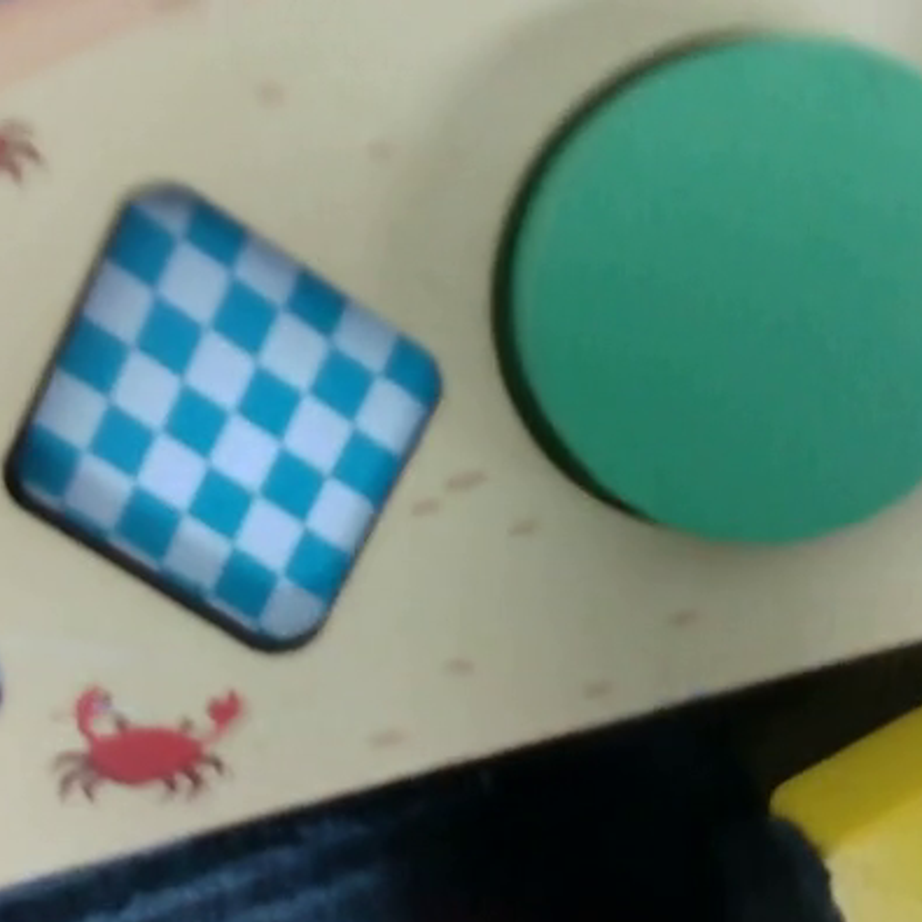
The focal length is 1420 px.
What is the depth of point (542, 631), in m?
0.115
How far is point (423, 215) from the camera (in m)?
0.108
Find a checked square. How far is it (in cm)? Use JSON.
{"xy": [225, 425], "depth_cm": 10.9}
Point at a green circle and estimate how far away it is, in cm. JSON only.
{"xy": [764, 250], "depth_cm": 10.3}
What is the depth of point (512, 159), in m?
0.107
